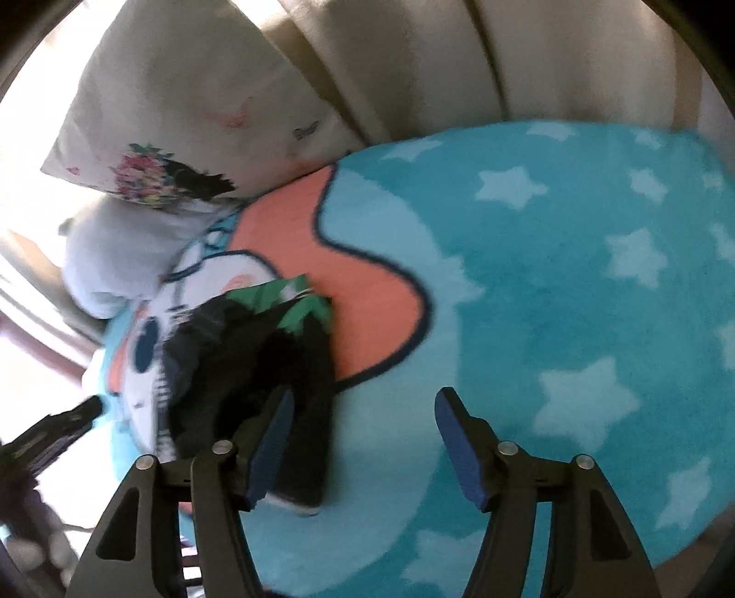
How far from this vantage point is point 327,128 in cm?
25.1

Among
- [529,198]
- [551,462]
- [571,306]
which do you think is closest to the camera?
[551,462]

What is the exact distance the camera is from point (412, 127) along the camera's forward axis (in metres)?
0.270

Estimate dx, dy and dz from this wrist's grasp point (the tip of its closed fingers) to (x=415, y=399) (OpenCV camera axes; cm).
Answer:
(2.8, 1.0, 2.2)

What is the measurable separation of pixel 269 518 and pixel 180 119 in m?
0.324

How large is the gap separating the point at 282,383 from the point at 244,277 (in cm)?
14.7

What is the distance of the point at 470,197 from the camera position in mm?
196

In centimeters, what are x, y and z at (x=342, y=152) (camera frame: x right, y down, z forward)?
(-2.4, -18.4, 28.1)

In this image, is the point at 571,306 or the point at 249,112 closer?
the point at 571,306

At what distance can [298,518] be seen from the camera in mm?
141

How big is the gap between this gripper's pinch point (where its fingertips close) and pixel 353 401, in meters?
0.040

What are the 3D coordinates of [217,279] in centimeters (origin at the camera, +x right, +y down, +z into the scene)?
(-16.2, -4.1, 28.1)

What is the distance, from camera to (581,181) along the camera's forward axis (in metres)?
0.161

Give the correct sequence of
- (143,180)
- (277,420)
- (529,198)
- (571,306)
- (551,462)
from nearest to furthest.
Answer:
1. (551,462)
2. (277,420)
3. (571,306)
4. (529,198)
5. (143,180)

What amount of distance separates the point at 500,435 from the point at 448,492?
4.0cm

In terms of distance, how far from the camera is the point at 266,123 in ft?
0.686

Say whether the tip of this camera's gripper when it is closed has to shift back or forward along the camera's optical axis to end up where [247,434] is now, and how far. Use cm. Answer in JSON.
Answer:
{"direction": "back", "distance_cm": 4.7}

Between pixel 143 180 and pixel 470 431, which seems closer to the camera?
pixel 470 431

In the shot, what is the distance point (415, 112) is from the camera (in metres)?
0.250

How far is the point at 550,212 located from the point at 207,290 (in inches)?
13.28

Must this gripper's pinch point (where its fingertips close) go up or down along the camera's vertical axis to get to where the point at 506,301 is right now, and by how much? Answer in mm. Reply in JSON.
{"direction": "up", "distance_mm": 45}

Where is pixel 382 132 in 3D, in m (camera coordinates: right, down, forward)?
(0.022, -0.212, 0.276)

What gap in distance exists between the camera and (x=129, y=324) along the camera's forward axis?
37.1cm

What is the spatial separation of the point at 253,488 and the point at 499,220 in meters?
0.207

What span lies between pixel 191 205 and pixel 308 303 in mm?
277

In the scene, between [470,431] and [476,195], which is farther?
[476,195]

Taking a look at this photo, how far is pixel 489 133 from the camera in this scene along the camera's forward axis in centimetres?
21.9
